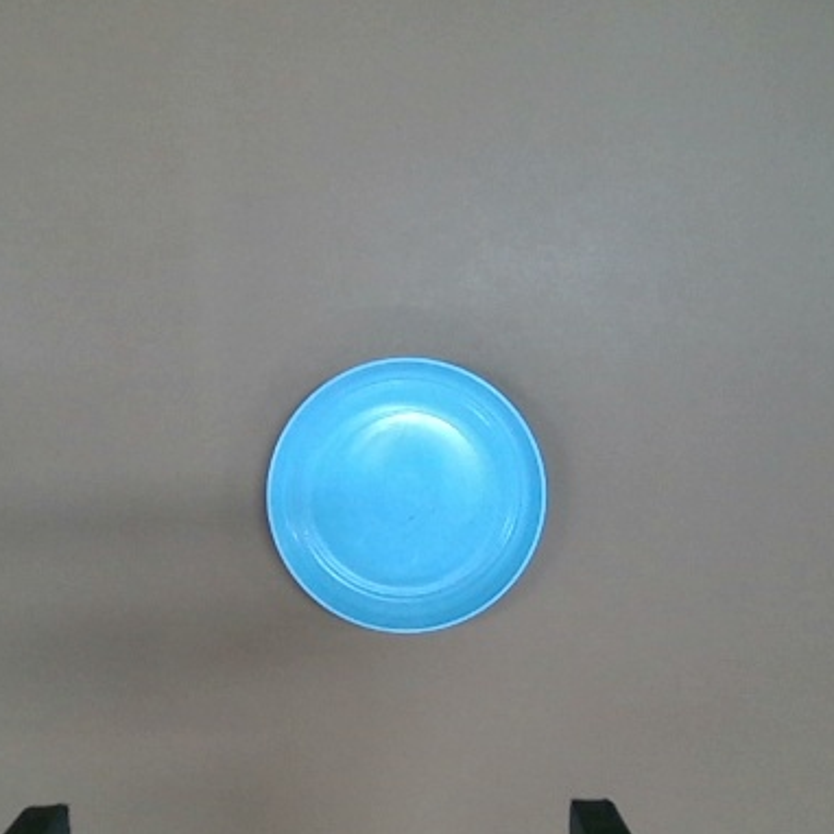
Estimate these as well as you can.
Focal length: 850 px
Would the blue plate make it through a 8 centimetres-wide passage? Yes or no? -> No
What depth would a depth sensor at the camera report for the blue plate? Give it in cm. -> 61.5 centimetres
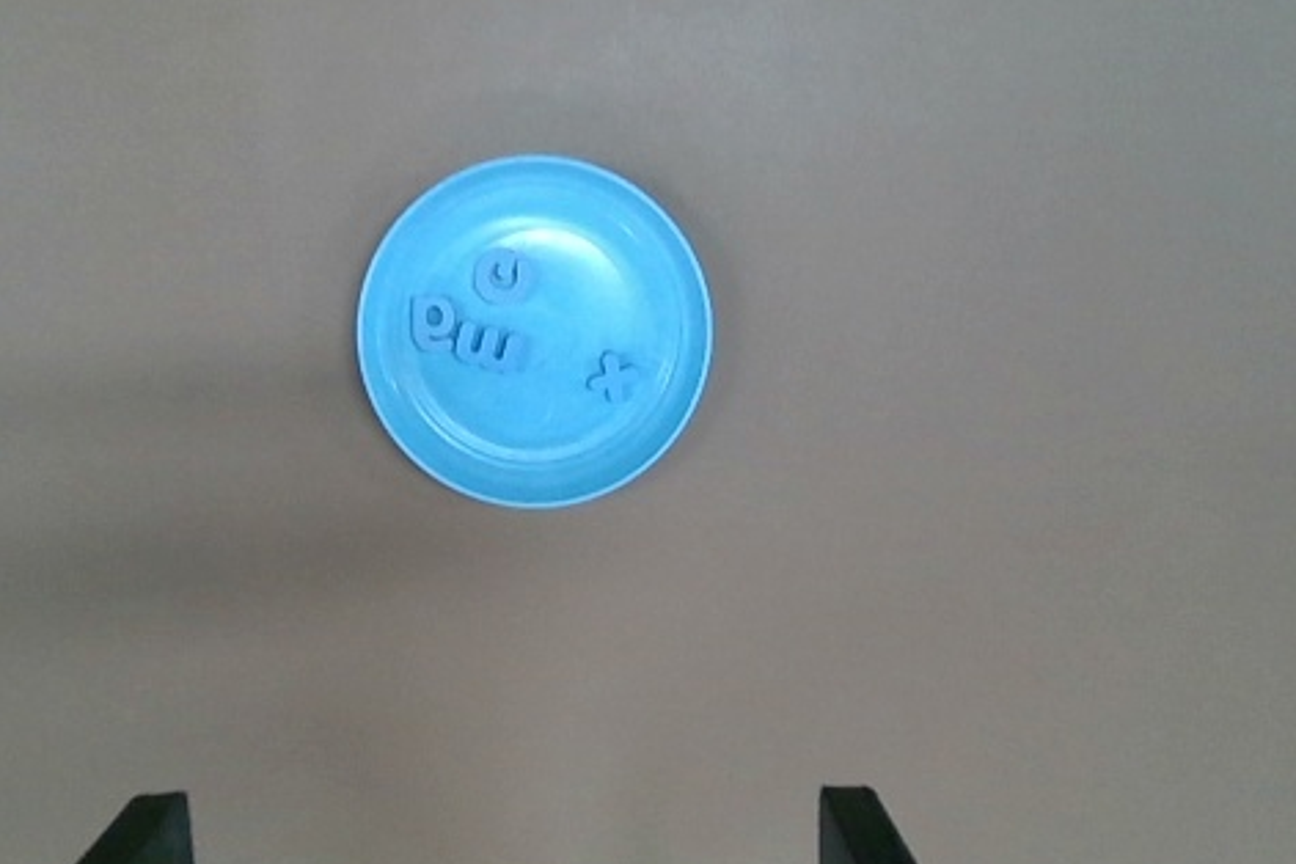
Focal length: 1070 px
What depth would a depth sensor at the camera report for the blue plate? Give it in cm. -> 60.7 centimetres
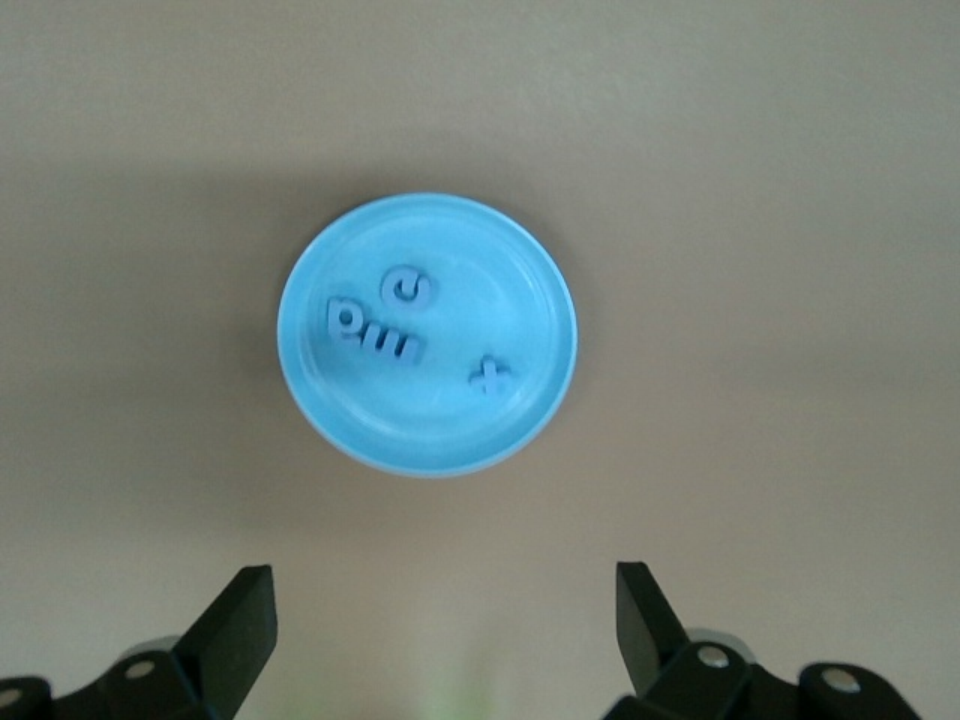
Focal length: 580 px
What depth would a depth sensor at the camera report for the blue plate? Give it in cm. -> 39.6 centimetres
